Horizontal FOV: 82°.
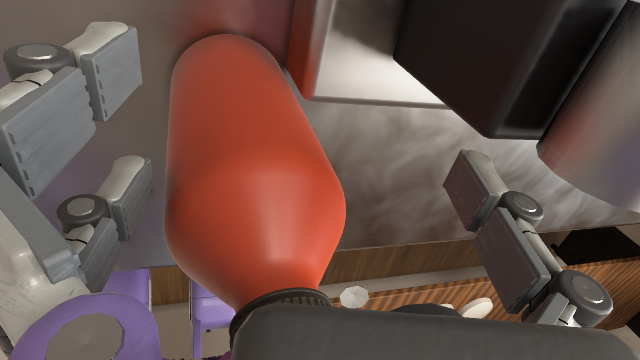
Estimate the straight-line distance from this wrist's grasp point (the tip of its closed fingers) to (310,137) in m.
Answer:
0.02

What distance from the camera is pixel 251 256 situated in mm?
133

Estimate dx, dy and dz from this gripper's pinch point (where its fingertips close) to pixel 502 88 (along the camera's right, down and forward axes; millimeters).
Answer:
(82, -25, 2)

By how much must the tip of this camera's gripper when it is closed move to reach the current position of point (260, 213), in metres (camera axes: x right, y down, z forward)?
(-0.017, 0.027, -0.017)

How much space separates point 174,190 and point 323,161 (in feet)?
0.21

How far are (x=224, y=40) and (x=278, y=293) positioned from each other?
7.27 inches

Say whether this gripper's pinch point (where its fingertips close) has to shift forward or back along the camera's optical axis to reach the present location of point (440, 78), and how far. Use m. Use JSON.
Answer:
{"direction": "forward", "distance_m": 0.040}

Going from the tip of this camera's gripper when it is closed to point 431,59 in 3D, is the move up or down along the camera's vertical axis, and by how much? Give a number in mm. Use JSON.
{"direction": "up", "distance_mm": 52}

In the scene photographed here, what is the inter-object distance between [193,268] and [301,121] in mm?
86

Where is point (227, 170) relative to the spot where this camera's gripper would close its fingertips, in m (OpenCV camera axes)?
(-0.030, 0.011, -0.014)

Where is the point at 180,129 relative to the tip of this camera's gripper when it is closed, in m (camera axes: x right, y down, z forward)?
(-0.063, -0.010, 0.025)

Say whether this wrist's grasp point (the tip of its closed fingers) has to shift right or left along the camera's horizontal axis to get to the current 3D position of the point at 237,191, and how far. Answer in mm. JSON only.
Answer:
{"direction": "left", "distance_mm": 26}

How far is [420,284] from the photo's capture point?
2.28m

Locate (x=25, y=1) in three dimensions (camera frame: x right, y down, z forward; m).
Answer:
(-0.173, -0.105, 0.216)

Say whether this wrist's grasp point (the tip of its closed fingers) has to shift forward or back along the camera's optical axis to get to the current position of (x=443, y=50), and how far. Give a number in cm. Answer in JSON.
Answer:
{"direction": "forward", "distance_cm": 3.7}

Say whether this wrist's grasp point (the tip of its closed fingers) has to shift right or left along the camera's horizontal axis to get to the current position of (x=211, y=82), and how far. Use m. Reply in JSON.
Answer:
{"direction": "left", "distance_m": 0.053}

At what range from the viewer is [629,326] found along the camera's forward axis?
2.15 meters

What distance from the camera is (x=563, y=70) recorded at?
153 millimetres

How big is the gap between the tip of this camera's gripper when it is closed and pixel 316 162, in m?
0.008

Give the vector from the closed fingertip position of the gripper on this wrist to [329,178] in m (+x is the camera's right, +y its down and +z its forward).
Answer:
(0.009, 0.013, 0.005)
